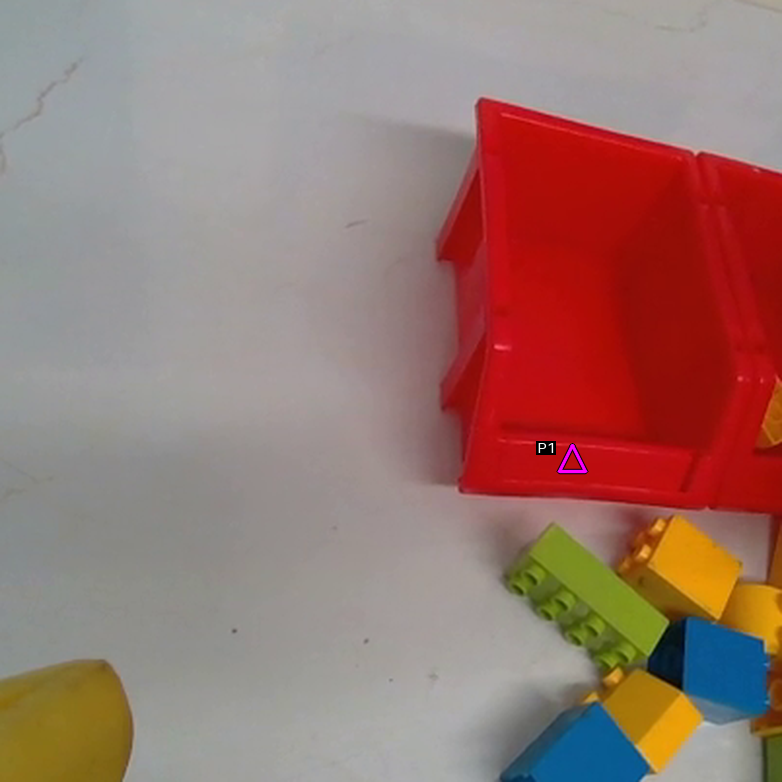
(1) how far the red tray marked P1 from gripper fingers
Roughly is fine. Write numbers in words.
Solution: Twenty-three centimetres
